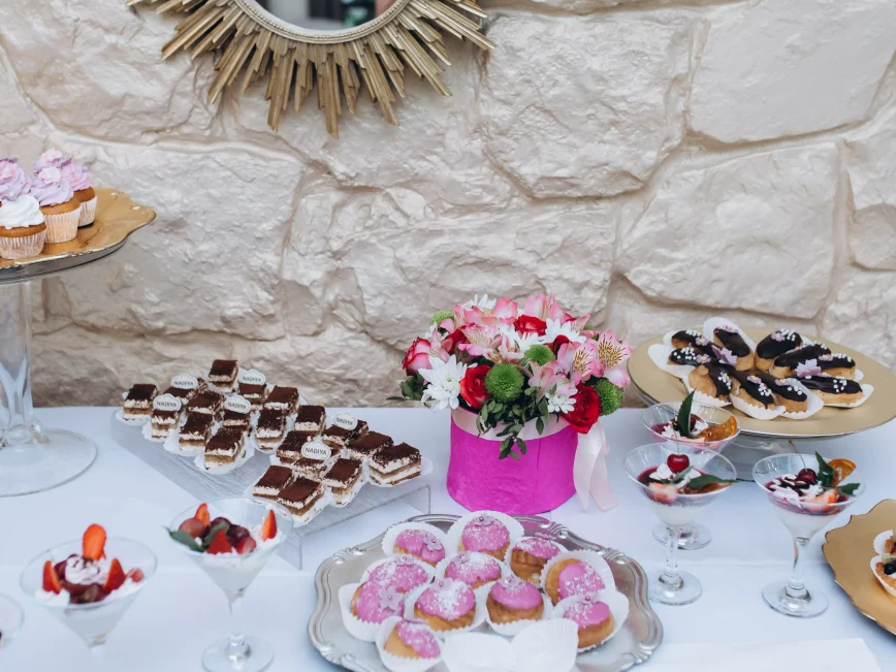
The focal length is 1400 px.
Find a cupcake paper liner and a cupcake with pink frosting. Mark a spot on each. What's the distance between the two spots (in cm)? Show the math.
Cupcake paper liner: pixel (400, 661), depth ≈ 122.4 cm
Cupcake with pink frosting: pixel (57, 204), depth ≈ 147.7 cm
Gap in the image plane ≈ 55.3 cm
Depth gap = 147.7 - 122.4 = 25.3 cm
Total distance = √(gap in the image plane² + depth gap²) = √(55.3² + 25.3²) = 60.8 cm
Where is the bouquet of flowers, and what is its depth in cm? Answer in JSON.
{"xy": [515, 366], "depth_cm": 137.9}
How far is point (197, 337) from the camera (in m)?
1.80
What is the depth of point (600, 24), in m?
1.59
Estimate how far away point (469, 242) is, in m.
1.71
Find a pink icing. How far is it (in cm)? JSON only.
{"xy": [400, 574], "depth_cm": 130.5}
